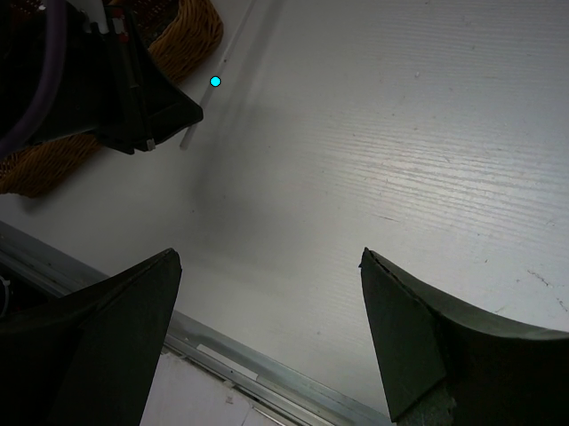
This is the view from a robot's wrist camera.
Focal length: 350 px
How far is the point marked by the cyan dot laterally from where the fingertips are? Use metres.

left by 0.075

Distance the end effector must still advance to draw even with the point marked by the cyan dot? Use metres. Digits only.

0.291

